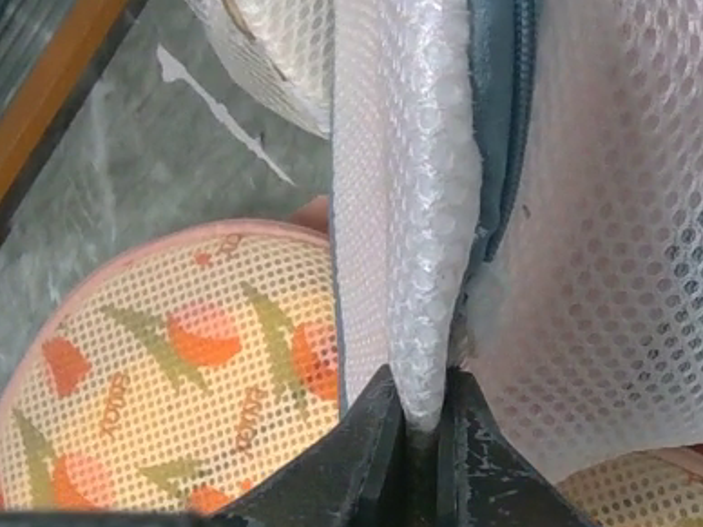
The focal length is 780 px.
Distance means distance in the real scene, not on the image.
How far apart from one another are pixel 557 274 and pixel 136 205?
0.840 ft

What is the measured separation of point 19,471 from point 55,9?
21.7cm

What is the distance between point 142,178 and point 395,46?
10.24 inches

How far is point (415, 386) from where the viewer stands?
0.117m

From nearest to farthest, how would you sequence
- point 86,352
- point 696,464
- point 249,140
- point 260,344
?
point 696,464, point 260,344, point 86,352, point 249,140

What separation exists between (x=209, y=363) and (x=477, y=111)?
184 millimetres

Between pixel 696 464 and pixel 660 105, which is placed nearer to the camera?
pixel 660 105

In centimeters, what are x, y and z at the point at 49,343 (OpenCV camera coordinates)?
(-10.7, 2.9, 29.8)

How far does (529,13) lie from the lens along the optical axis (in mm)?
116

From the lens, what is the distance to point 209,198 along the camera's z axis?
0.343 meters

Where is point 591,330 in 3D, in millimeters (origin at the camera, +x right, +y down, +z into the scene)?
(46, 13, 144)

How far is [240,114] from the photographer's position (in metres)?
0.347

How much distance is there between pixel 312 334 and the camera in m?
0.260

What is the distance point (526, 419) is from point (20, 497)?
209mm

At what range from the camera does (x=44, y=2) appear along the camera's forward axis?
15.51 inches

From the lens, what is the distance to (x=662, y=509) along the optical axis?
208mm

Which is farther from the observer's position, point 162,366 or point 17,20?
point 17,20

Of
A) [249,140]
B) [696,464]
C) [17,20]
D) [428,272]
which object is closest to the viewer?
[428,272]

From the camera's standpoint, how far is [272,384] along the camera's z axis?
263 millimetres

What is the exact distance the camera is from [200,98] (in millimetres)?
357

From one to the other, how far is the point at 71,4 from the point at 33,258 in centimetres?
12.0

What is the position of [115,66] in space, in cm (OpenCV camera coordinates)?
(-10.6, -9.0, 37.9)

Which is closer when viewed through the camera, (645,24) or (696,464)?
(645,24)
